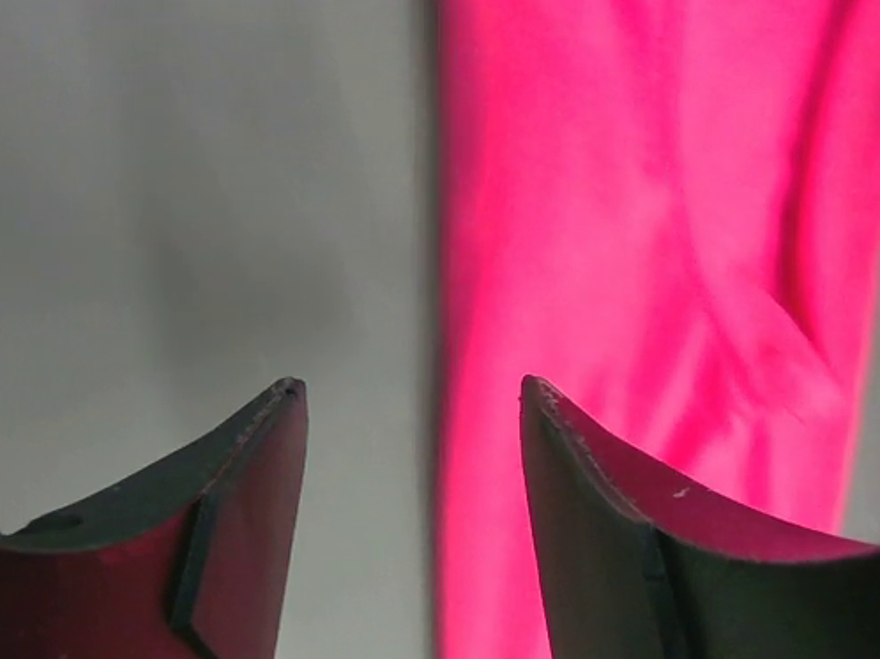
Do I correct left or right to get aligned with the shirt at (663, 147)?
The answer is right.
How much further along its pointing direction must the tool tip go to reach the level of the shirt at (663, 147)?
Roughly 8.3 cm ahead of the tips.
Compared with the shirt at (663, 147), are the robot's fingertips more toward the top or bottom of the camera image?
The robot's fingertips are closer to the bottom edge than the shirt at (663, 147).
